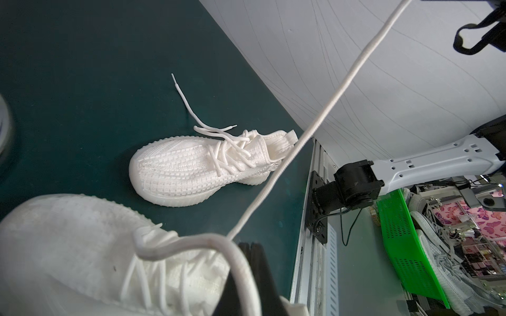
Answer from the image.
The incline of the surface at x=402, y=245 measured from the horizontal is 64°.
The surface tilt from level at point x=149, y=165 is 10°.
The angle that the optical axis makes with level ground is 36°.
